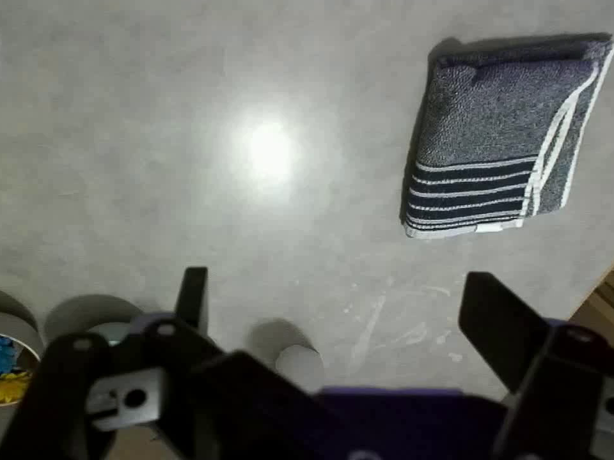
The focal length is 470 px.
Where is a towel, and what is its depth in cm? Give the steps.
Location: (482, 122)
Opposite edges: (484, 232), (526, 36)
Apparent span = sqrt((526 - 484)**2 + (232 - 36)**2) = 200 px
Actual span ~ 25.6 cm
Depth = focal length * actual span / apparent span = 470 * 25.6 / 200 = 60.2 cm
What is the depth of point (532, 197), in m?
0.657
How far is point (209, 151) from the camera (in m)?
0.583
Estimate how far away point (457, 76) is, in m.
0.522
